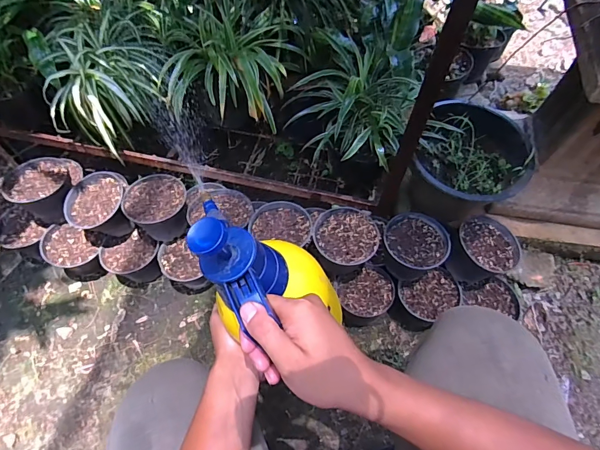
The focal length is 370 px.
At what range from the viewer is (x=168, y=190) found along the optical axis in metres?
0.795

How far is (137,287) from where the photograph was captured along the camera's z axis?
869 millimetres

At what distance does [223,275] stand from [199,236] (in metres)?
0.049

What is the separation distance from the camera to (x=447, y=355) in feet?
1.312

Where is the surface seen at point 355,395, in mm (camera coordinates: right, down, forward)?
(45, 138, 300)

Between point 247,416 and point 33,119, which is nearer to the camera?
point 247,416

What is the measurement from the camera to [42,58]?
0.818 m

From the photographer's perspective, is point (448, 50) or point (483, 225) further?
point (483, 225)

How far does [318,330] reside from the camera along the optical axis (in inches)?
11.97

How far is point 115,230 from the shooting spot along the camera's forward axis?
2.655 feet

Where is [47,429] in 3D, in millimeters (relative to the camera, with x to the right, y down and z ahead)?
(-480, 390, 723)

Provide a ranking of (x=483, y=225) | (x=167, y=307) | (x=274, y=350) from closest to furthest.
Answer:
(x=274, y=350), (x=483, y=225), (x=167, y=307)

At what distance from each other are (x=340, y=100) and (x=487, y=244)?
410 mm

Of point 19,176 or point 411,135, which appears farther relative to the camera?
point 19,176

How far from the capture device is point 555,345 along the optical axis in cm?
82.3

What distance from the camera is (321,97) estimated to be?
82.2 cm

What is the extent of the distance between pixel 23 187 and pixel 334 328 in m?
0.789

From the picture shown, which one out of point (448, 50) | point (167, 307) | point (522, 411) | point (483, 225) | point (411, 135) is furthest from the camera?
point (167, 307)

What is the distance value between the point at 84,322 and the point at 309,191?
1.882 feet

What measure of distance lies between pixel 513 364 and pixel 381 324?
0.455 m

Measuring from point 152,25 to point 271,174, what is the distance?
456 mm

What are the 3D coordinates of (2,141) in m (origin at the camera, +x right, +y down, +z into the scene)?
(-0.763, -0.213, 0.978)

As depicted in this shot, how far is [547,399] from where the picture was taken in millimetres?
367
